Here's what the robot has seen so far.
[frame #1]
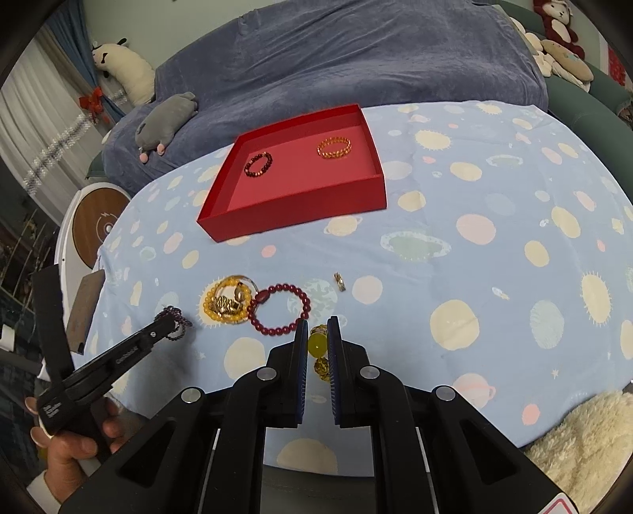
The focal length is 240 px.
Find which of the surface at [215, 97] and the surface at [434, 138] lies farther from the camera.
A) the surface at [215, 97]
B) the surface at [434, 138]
A
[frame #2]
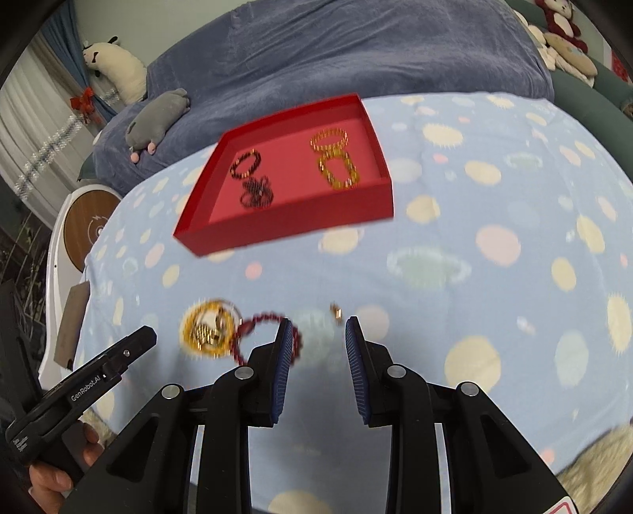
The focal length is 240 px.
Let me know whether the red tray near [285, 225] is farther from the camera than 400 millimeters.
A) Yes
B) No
B
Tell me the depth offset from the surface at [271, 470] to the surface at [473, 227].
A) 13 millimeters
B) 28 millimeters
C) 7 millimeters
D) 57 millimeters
D
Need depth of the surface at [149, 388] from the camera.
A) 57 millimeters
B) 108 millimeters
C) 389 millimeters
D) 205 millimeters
D
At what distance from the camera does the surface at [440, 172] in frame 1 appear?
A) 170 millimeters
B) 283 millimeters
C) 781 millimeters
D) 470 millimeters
B
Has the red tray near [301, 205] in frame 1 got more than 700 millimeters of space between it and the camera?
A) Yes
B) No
B
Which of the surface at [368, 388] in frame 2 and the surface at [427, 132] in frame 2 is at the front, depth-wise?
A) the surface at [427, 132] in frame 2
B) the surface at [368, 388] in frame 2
B
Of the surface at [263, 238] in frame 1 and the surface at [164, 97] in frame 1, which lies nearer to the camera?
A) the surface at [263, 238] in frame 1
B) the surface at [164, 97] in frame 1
A
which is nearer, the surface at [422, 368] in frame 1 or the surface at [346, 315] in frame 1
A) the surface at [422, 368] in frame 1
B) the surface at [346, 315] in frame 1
A
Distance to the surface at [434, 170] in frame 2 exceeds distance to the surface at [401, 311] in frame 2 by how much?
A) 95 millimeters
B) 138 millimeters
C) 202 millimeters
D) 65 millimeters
D
